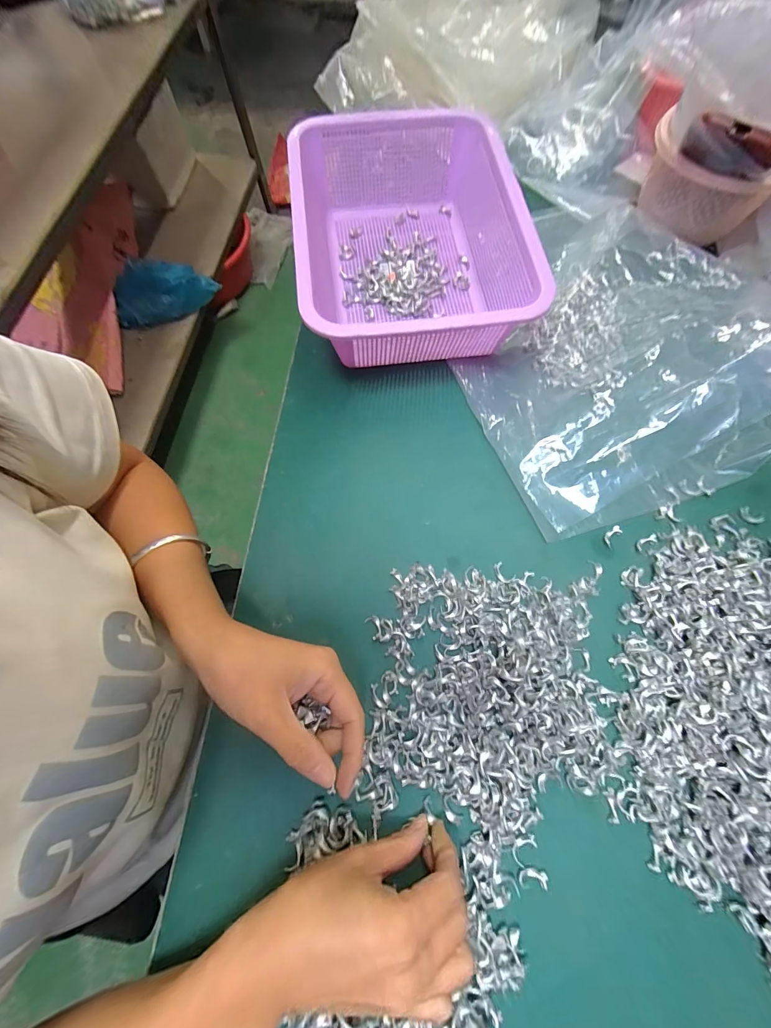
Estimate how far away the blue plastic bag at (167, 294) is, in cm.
100.6
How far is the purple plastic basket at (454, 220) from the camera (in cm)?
37.6
